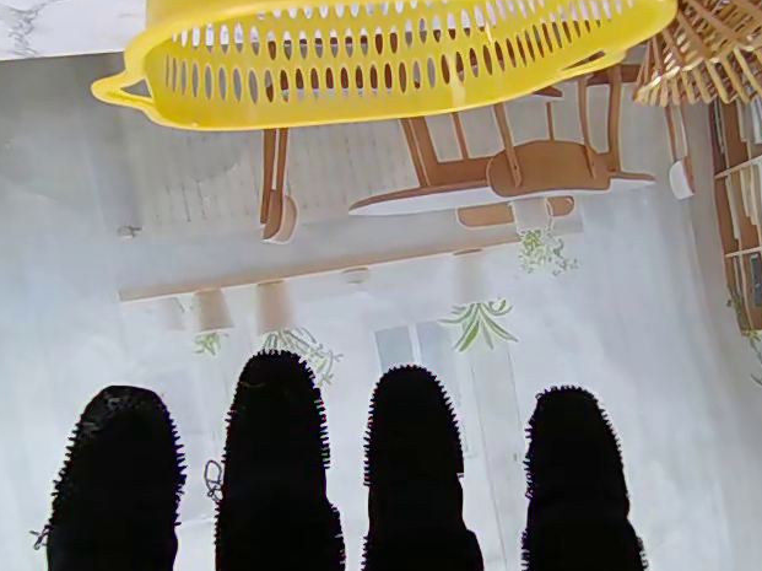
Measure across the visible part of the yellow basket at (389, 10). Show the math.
Physical span ≈ 14.6 cm
Edges: (147, 10), (674, 10)
Span in pixels = 674 - 147 = 527 px
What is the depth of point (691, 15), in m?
0.292
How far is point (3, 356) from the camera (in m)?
0.581
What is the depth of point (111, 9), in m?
0.323
